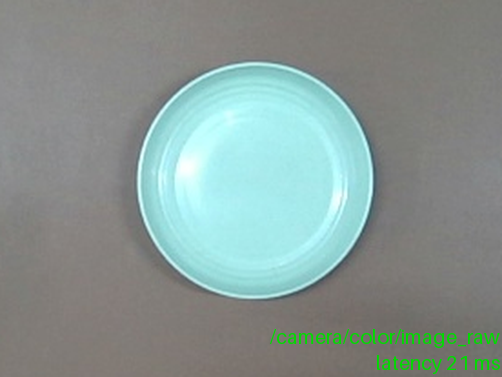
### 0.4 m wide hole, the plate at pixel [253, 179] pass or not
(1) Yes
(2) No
1

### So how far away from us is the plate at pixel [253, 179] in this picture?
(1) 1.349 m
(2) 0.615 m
2

